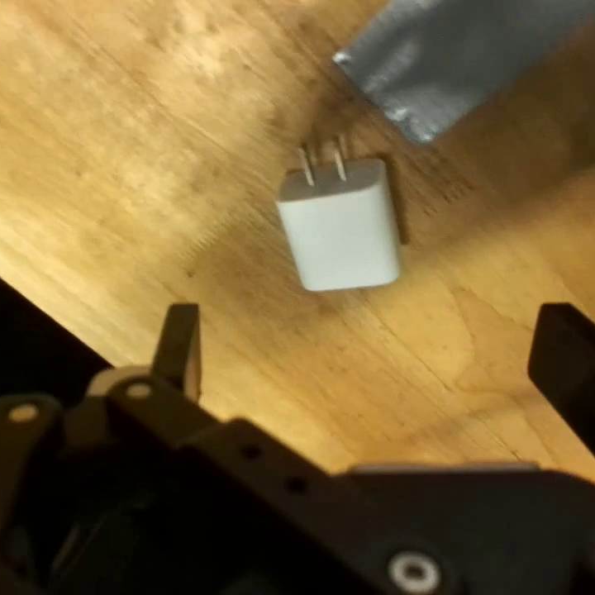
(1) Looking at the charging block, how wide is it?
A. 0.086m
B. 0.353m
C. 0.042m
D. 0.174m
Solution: C.
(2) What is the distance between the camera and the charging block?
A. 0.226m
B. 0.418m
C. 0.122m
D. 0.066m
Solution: A.
